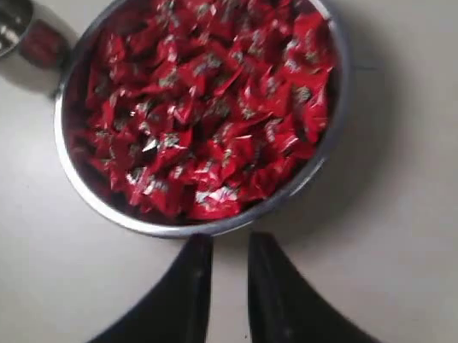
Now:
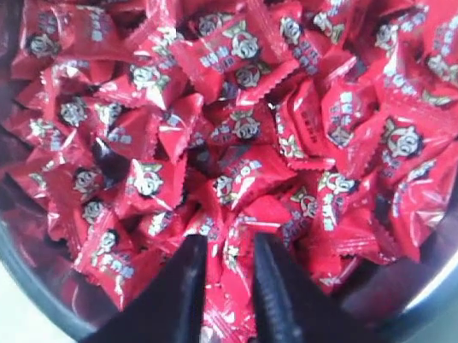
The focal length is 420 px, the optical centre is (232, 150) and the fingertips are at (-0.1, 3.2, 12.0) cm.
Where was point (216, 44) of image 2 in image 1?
[199, 63]
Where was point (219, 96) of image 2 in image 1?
[205, 93]
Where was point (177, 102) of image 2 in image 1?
[182, 96]
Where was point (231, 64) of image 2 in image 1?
[209, 71]
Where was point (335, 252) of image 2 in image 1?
[278, 153]
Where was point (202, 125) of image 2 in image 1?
[197, 105]
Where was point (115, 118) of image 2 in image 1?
[149, 108]
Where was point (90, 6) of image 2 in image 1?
[129, 63]
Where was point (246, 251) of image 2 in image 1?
[234, 153]
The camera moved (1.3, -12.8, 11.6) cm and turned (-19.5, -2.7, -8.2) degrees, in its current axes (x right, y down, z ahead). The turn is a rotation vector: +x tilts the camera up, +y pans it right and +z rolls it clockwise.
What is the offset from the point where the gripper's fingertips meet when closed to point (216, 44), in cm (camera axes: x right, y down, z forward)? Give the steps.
In image 1: (199, 63)
Lens distortion: small
Without the rotation = (199, 63) rotated by (19.5, 2.7, 8.2) degrees = (241, -107)
Shift in y = -107 − 44 = -151 px
Pixels from centre = -107 − 150 = -257 px
Depth = (focal length × move down − pixels from centre × move ahead) ÷ shift = (420 × (-12.8) − (-257) × 11.6) ÷ (-151) = (-5376 − (-2981.2)) ÷ (-151) = -2394.8 ÷ (-151) = 15.9 cm
Right of the camera = (x − centre x) × depth ÷ focal length = (216 − 232) × 15.9 ÷ 420 = -0.6 cm
Down from the camera = (y − centre y) × depth ÷ focal length = (44 − 150) × 15.9 ÷ 420 = -4.0 cm
Offset = (right, down, depth) − fingertips = (-0.6, -4.0, 15.9) − (-0.1, 3.2, 12.0) = (-0.5, -7.2, 3.9) cm
Between the fingers? no
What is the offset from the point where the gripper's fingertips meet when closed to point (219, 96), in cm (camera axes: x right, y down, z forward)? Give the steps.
In image 1: (205, 93)
Lens distortion: small
Without the rotation = (205, 93) rotated by (19.5, 2.7, 8.2) degrees = (243, -68)
Shift in y = -68 − 96 = -164 px
Pixels from centre = -68 − 150 = -218 px
Depth = (focal length × move down − pixels from centre × move ahead) ÷ shift = (420 × (-12.8) − (-218) × 11.6) ÷ (-164) = (-5376 − (-2528.8)) ÷ (-164) = -2847.2 ÷ (-164) = 17.4 cm
Right of the camera = (x − centre x) × depth ÷ focal length = (219 − 232) × 17.4 ÷ 420 = -0.5 cm
Down from the camera = (y − centre y) × depth ÷ focal length = (96 − 150) × 17.4 ÷ 420 = -2.2 cm
Offset = (right, down, depth) − fingertips = (-0.5, -2.2, 17.4) − (-0.1, 3.2, 12.0) = (-0.4, -5.4, 5.4) cm
Between the fingers? no
